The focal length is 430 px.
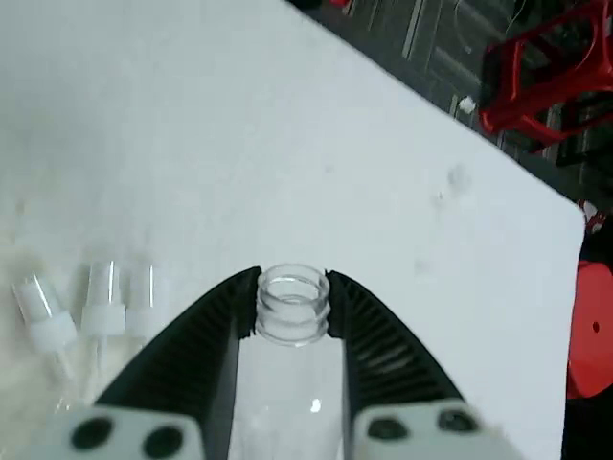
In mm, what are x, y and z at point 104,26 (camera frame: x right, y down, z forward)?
(-136, -137, 301)

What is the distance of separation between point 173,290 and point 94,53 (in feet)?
0.55

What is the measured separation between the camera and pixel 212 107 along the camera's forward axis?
322 millimetres

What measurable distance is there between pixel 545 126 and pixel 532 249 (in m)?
1.41

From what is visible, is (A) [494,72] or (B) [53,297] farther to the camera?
(A) [494,72]

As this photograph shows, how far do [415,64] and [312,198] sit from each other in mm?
1280

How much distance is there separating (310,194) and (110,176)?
0.472 ft

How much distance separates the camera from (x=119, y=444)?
7.2 centimetres

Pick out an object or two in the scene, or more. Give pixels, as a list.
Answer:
- clear bottle (292, 322)

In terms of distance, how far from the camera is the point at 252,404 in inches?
11.61

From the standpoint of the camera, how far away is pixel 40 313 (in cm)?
23.3

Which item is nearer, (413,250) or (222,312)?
(222,312)

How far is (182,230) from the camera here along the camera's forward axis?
29.1 cm

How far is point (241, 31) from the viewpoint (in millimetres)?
352

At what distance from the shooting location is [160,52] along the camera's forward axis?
0.32 meters

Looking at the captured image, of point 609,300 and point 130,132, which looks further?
point 609,300

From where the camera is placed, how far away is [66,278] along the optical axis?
256mm

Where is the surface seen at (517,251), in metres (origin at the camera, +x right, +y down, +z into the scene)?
(0.220, 0.028, 0.443)
